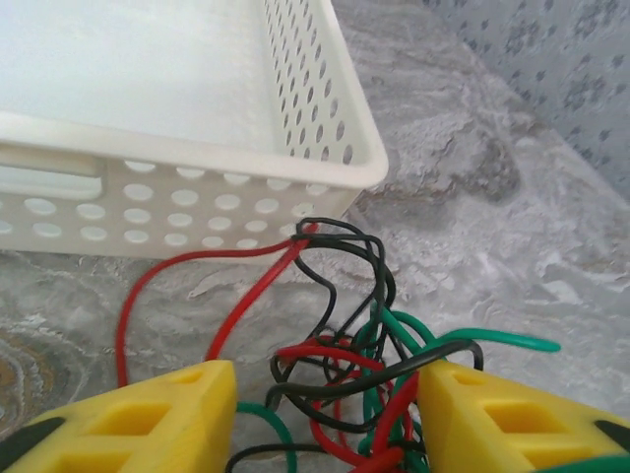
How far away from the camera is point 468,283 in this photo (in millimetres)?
246

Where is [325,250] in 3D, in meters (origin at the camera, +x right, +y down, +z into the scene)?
(0.003, 0.008, 0.215)

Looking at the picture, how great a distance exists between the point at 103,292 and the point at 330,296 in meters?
0.103

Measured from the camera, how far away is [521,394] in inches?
2.84

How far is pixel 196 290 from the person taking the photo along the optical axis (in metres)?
0.173

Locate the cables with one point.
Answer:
(345,334)

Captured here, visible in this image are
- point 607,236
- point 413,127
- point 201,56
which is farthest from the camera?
point 607,236

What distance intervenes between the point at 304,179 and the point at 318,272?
0.095 m

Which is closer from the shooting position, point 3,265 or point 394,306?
point 3,265

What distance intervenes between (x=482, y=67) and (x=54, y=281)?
0.513m

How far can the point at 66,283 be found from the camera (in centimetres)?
15.3

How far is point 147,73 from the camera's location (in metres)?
0.234

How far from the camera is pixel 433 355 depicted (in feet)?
0.283

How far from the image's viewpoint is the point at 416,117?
0.343m

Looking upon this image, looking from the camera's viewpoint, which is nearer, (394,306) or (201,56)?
(394,306)

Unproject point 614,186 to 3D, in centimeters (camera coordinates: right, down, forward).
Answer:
(38.1, -6.5, 49.4)

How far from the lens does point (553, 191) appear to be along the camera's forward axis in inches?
14.45

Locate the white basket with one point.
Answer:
(197, 138)

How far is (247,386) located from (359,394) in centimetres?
5.2
